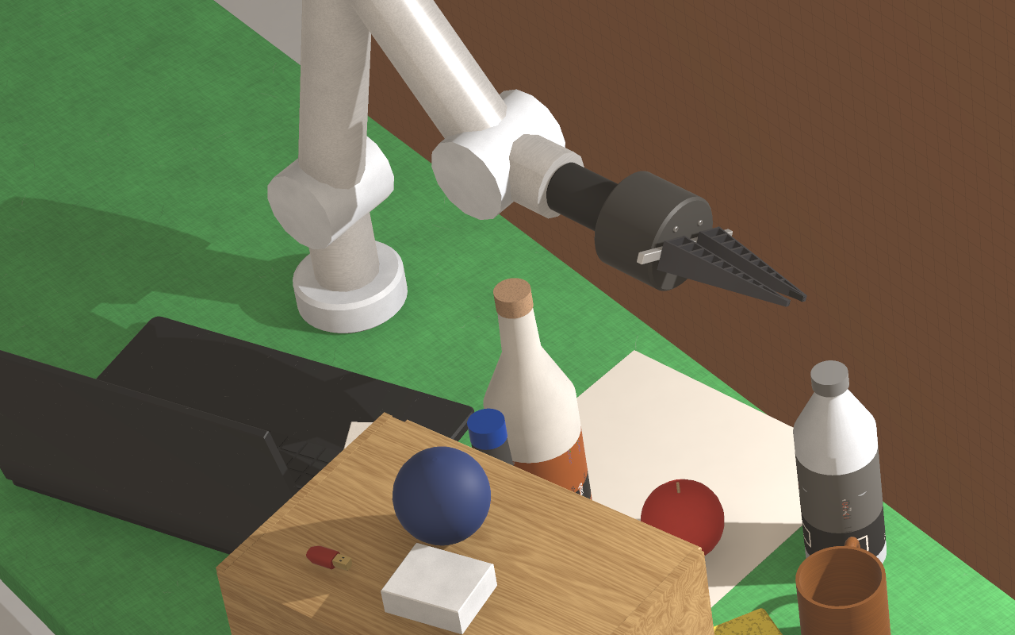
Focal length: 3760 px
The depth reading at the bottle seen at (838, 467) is 3.03 m.
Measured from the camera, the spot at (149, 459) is 3.15 m away.
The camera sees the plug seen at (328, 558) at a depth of 2.77 m.
